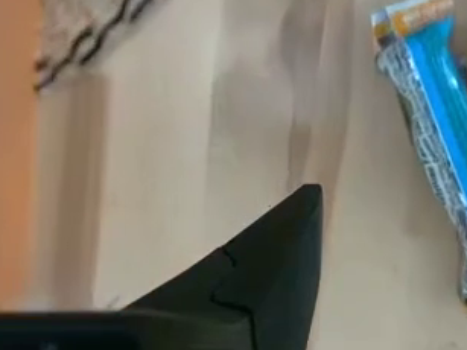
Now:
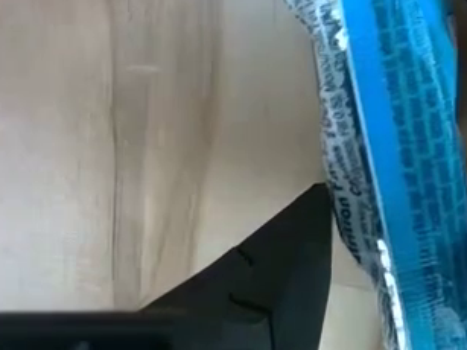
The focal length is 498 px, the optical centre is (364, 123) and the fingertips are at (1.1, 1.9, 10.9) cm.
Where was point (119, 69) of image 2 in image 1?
[296, 116]
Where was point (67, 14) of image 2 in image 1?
[273, 92]
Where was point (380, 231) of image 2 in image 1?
[452, 175]
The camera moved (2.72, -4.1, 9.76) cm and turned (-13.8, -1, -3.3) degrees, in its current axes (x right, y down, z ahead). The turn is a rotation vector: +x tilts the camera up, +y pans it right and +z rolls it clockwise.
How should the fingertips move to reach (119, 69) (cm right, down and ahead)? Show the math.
Match in image 1: (296, 116)
Lens distortion: small
Corrected for the turn = (296, 116) rotated by (13.8, 1, 3.3) degrees = (307, -10)
Shift in x = 307 − 119 = 188 px
Pixels from centre = 307 − 364 = -57 px
Depth = (focal length × move right − pixels from centre × move ahead) / shift = (498 × 2.72 − (-57) × 9.76) / 188 = (1354.56 − (-556.32)) / 188 = 1910.88 / 188 = 10.2 cm
Right of the camera = (x − centre x) × depth / focal length = (119 − 364) × 10.2 / 498 = -5.0 cm
Down from the camera = (y − centre y) × depth / focal length = (69 − 123) × 10.2 / 498 = -1.1 cm
Offset = (right, down, depth) − fingertips = (-5.0, -1.1, 10.2) − (1.1, 1.9, 10.9) = (-6.1, -3.0, -0.7) cm
Between the fingers? no
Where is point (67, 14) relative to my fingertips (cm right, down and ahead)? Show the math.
Match in image 1: (273, 92)
Lens distortion: small
Corrected for the turn = (273, 92) rotated by (13.8, 1, 3.3) degrees = (284, -38)
Shift in x = 284 − 67 = 217 px
Pixels from centre = 284 − 364 = -80 px
Depth = (focal length × move right − pixels from centre × move ahead) / shift = (498 × 2.72 − (-80) × 9.76) / 217 = (1354.56 − (-780.8)) / 217 = 2135.36 / 217 = 9.8 cm
Right of the camera = (x − centre x) × depth / focal length = (67 − 364) × 9.8 / 498 = -5.8 cm
Down from the camera = (y − centre y) × depth / focal length = (14 − 123) × 9.8 / 498 = -2.1 cm
Offset = (right, down, depth) − fingertips = (-5.8, -2.1, 9.8) − (1.1, 1.9, 10.9) = (-6.9, -4.0, -1.1) cm
Between the fingers? no
